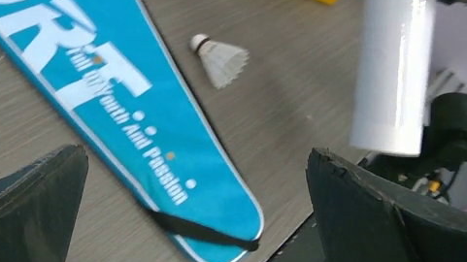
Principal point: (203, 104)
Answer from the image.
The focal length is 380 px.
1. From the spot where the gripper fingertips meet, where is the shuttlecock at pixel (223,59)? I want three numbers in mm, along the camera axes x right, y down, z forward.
(29, -78, 352)
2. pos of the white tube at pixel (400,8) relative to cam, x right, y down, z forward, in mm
(179, -88, 344)
